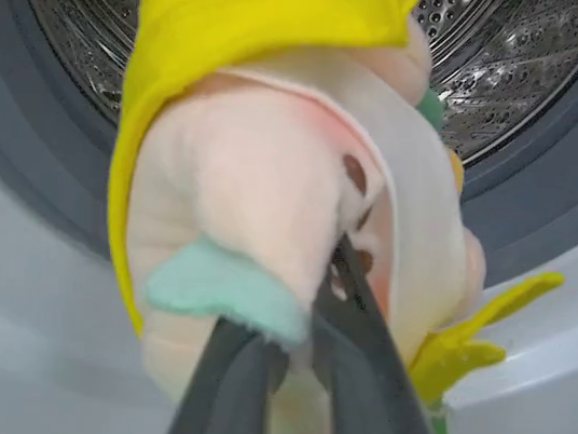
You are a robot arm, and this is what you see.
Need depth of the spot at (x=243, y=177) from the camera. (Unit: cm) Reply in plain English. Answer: The spot at (x=243, y=177) has a depth from the camera of 9 cm.
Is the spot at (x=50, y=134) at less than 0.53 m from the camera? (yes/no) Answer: Yes
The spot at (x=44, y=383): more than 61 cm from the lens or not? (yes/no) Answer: No
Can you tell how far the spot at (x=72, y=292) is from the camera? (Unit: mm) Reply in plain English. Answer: Looking through the camera, the spot at (x=72, y=292) is about 272 mm away.
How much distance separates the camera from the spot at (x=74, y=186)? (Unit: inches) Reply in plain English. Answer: The estimated depth of the spot at (x=74, y=186) from the camera is 9 in.
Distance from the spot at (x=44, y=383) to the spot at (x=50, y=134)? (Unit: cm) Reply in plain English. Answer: The spot at (x=50, y=134) and the spot at (x=44, y=383) sit about 14 cm from each other.
